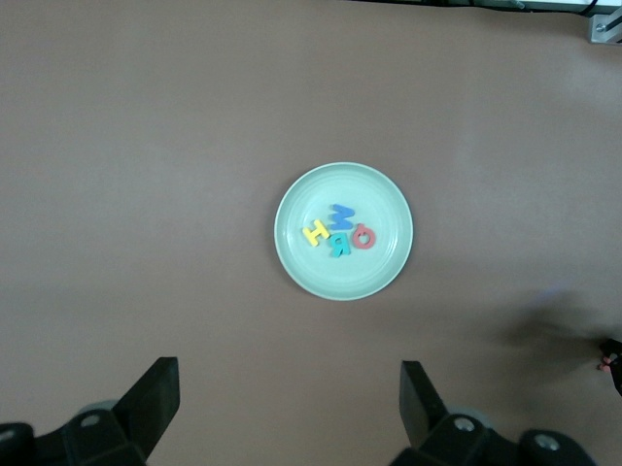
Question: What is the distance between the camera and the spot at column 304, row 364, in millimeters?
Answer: 577 mm

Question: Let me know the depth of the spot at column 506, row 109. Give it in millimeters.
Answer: 568 mm

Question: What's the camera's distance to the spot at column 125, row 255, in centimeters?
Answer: 57 cm

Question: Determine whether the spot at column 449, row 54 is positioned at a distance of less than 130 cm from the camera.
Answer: yes

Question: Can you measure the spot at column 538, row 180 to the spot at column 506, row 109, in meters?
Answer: 0.12 m

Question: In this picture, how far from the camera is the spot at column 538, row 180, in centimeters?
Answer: 57 cm

